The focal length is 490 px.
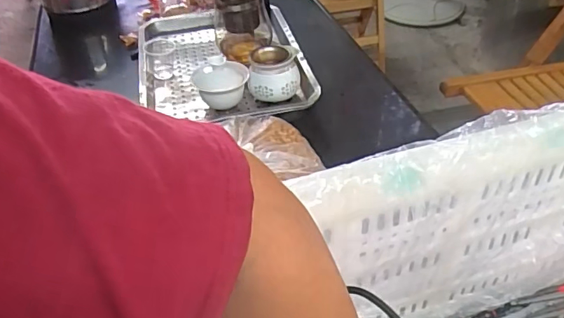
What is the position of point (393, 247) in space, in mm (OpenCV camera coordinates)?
(92, 72, 409)

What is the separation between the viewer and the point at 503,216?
1.408 ft

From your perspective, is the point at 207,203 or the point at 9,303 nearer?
the point at 9,303

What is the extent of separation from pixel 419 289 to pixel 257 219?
0.917ft

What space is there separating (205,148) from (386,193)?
17.0cm

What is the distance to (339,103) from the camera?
0.795 m

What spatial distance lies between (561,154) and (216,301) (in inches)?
12.36

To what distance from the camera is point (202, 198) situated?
208mm

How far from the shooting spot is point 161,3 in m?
1.033

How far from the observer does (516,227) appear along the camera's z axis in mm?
444

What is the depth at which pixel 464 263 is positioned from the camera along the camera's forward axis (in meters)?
0.455

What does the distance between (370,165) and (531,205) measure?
175 mm

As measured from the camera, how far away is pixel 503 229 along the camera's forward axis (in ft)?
1.452

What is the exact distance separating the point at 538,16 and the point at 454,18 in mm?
475

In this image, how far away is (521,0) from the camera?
1443mm

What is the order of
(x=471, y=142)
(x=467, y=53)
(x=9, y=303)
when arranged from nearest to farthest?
(x=9, y=303) < (x=471, y=142) < (x=467, y=53)

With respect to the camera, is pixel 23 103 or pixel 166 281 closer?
pixel 23 103

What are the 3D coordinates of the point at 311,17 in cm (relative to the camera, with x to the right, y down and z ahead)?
(6.0, -29.1, 101.4)

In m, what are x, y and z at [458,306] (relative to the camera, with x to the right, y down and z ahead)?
(0.176, 0.147, 0.498)

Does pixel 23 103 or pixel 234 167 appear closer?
pixel 23 103

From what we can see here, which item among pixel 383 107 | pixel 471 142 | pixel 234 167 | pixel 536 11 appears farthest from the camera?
pixel 536 11

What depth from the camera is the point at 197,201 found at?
20.5 centimetres

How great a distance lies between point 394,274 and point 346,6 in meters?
1.276
